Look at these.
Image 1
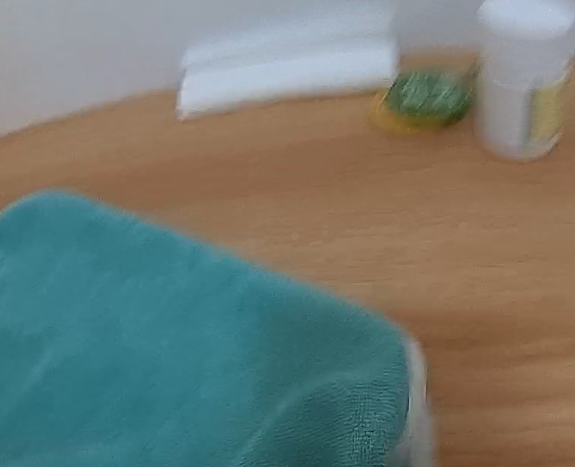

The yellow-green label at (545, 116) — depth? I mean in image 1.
approximately 20.9 cm

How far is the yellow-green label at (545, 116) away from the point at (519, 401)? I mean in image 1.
approximately 11.9 cm

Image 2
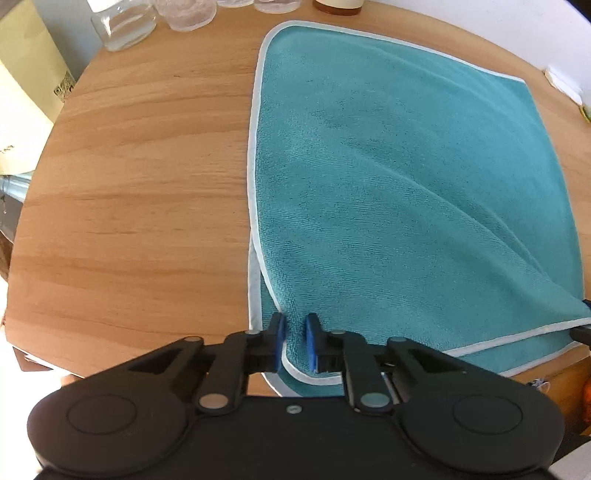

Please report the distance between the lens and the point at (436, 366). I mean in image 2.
approximately 7.4 cm

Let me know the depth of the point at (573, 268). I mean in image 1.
approximately 17.5 cm

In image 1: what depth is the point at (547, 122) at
approximately 21.0 cm

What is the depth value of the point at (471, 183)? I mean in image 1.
approximately 21.2 cm

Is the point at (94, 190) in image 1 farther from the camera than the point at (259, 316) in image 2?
yes

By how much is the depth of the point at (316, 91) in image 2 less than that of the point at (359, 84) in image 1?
5.2 cm

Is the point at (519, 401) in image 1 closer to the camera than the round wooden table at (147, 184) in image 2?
yes

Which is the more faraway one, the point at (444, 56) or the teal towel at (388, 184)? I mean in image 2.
the point at (444, 56)

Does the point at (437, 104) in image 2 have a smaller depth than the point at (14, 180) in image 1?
yes

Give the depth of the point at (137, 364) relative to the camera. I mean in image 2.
approximately 7.0 cm

